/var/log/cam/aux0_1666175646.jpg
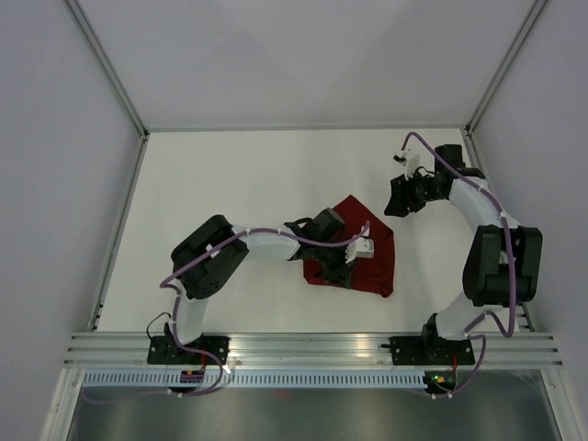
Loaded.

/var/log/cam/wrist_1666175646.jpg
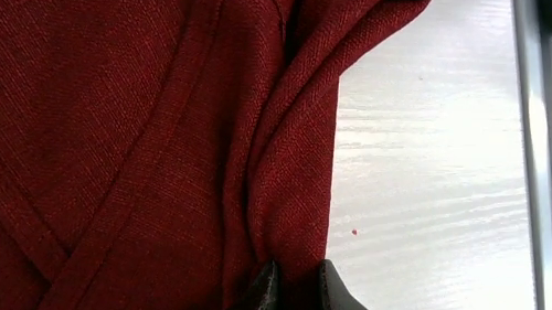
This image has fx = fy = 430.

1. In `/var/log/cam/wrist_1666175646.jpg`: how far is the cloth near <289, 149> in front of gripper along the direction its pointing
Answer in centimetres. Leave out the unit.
2.8
